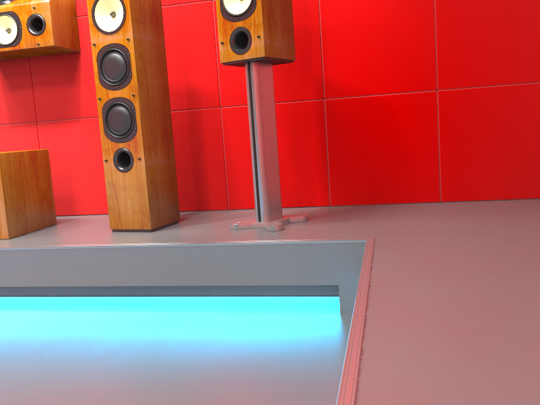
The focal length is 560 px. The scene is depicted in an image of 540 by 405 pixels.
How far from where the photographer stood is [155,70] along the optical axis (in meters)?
2.29

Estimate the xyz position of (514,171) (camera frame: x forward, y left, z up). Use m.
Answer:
(2.45, -1.07, 0.14)

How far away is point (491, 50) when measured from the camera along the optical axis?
239cm

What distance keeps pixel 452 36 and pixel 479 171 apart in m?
0.60

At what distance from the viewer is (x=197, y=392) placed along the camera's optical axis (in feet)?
4.53

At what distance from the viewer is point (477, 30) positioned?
239 cm

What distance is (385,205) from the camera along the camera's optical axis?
254cm

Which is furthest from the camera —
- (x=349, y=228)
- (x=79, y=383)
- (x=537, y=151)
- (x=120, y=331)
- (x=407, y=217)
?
(x=537, y=151)

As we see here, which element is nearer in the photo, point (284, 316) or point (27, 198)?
point (284, 316)

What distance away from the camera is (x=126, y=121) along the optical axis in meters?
2.21

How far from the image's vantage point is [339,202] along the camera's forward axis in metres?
2.62

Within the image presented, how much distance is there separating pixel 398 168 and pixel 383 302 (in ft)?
4.73

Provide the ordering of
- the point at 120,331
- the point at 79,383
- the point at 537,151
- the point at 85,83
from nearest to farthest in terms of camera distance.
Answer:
the point at 79,383, the point at 120,331, the point at 537,151, the point at 85,83

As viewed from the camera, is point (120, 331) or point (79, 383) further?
point (120, 331)

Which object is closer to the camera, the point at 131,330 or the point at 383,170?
the point at 131,330

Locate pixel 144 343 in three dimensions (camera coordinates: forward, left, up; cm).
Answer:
(173, 39, -44)

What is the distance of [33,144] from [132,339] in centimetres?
159

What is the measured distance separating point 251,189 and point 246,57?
2.62 feet

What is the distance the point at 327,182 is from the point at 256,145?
1.93ft

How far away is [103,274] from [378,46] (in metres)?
1.52

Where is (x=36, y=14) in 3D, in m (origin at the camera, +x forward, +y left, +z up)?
(2.55, 1.08, 0.87)

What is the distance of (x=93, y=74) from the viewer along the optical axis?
2786 millimetres

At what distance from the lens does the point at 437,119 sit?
2479 mm
